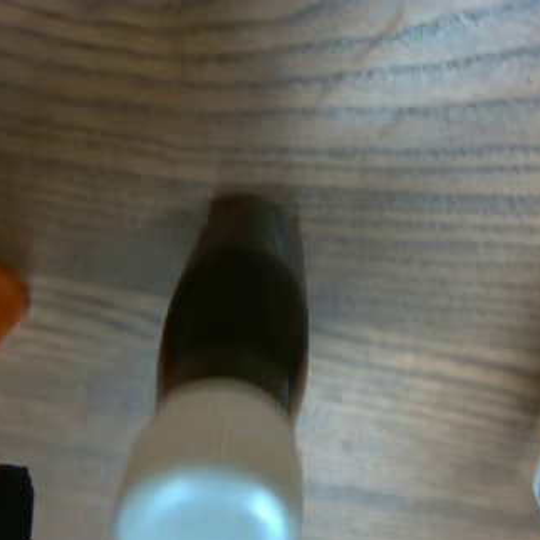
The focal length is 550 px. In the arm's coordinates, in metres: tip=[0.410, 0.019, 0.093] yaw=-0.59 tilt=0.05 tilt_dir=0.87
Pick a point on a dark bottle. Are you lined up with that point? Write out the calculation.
Dark bottle: at (212, 488)
Spot straight below the gripper: (285, 496)
Offset right in the picture ≈ -0.009 m
Offset up in the picture ≈ 0.014 m
Picture right, in the arm's axes = (cos(yaw), sin(yaw)) = (cos(-0.59), sin(-0.59)) = (0.831, -0.556)
Picture up, in the arm's axes = (-sin(yaw), cos(yaw)) = (0.556, 0.831)
Move = offset right · picture right + offset up · picture up = -0.009 · (0.831, -0.556) + 0.014 · (0.556, 0.831) = (0.000, 0.017) m
Target = tip + move = (0.410, 0.019) + (0.000, 0.017) = (0.410, 0.036) m
Distance to move = √(0.000² + 0.017²) = 0.017 m
Lined up (within 0.02 m)? 0.017 < 0.02, so yes
